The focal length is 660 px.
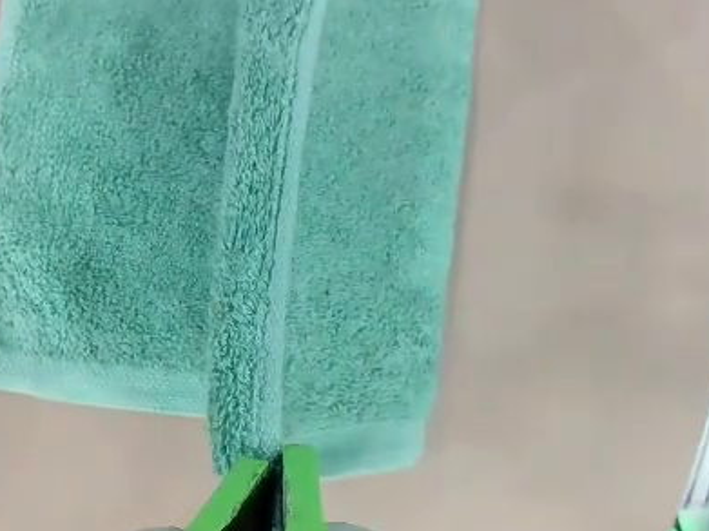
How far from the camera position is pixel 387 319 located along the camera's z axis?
0.262m

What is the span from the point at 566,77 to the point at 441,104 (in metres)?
0.073

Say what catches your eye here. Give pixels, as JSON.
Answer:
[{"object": "towel", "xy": [234, 174]}]

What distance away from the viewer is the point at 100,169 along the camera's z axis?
0.781 feet

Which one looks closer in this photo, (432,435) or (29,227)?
(29,227)

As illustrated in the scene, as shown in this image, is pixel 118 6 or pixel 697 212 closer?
pixel 118 6

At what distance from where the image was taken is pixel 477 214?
28.4cm

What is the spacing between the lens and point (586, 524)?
1.068 feet

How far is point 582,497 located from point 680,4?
0.878ft

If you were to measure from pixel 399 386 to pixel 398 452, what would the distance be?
33 mm

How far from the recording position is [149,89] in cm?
24.0

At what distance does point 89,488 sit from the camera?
25.0cm

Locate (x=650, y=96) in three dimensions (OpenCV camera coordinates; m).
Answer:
(0.152, -0.086, 0.306)

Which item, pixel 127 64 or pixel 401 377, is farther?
pixel 401 377

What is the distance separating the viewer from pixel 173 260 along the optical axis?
25.0cm

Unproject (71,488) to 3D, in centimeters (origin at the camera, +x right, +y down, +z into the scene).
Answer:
(-11.8, 9.4, 24.8)

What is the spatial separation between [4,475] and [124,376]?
70 mm

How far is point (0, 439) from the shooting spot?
23.7 centimetres
